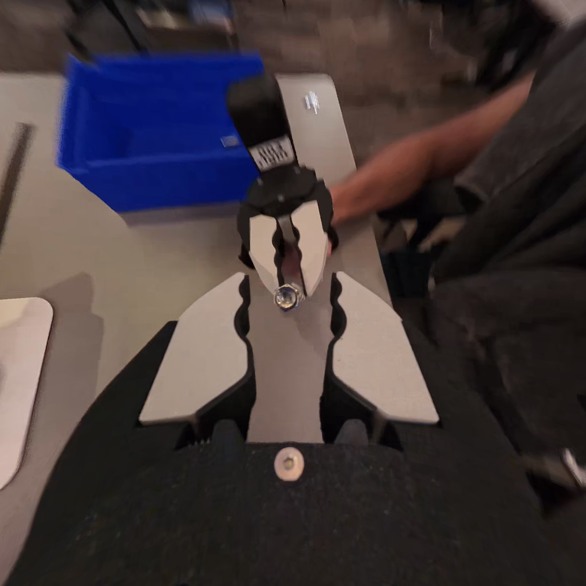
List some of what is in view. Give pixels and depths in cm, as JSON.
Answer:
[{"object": "nut", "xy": [286, 297], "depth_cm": 16.4}, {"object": "grey worktop", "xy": [127, 253], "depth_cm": 37.6}]

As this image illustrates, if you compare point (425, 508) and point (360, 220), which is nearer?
point (425, 508)

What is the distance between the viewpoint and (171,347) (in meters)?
0.080

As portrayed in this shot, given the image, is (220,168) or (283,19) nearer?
(220,168)

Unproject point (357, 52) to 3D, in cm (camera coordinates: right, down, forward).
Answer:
(46.8, -174.8, 178.3)

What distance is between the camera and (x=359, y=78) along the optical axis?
1691 millimetres

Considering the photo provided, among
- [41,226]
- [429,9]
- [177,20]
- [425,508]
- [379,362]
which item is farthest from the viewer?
[429,9]

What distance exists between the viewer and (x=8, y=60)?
1460 millimetres

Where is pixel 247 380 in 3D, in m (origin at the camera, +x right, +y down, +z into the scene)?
(-0.013, 0.025, 0.070)

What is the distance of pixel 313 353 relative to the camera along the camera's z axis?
0.349 meters

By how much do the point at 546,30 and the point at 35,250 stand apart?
38.69 inches

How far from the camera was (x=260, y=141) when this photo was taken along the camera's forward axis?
22.3cm

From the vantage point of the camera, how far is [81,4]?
1437mm

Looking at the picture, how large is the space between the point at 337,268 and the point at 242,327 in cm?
31.9

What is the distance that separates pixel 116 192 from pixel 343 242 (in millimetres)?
350

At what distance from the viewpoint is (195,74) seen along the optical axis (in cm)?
40.4

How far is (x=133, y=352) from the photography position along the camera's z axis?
32.9cm

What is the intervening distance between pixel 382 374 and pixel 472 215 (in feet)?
1.269
